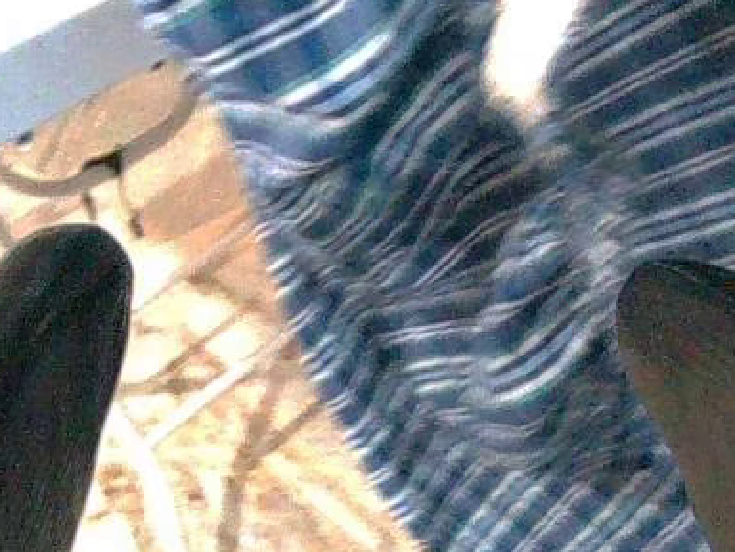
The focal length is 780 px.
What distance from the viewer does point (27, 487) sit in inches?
2.74

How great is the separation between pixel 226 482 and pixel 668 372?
952mm

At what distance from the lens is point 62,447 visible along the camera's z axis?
0.077 metres

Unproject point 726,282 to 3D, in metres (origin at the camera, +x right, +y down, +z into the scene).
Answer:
(0.038, 0.001, 0.085)

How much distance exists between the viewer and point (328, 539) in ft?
3.025

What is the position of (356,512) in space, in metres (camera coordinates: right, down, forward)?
(-0.013, 0.277, 0.937)

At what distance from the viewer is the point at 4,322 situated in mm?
73

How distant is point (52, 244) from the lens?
0.288 feet

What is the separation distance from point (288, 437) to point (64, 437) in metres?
0.961

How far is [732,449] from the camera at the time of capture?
0.081 m

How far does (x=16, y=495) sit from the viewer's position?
0.068 m

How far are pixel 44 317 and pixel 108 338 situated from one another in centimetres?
1.5

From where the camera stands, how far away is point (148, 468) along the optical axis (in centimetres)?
90.4

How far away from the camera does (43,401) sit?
0.073 metres

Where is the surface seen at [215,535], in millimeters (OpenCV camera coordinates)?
(-182, 310, 946)

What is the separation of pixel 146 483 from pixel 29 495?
897mm

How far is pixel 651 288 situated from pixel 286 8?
6.6 cm

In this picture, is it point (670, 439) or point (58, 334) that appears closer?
point (58, 334)
